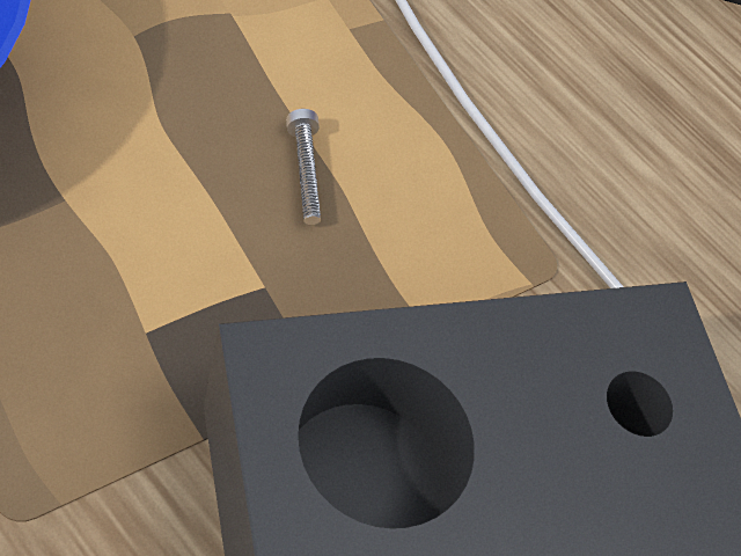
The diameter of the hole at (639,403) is 19 mm.
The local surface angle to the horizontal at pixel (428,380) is 89 deg.
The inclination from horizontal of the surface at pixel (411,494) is 0 deg.
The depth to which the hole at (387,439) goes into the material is 30 mm.
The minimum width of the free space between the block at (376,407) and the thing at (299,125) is 60 mm.
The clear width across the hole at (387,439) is 45 mm.
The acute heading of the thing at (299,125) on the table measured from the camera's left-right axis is 84 deg.
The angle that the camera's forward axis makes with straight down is 33 deg.
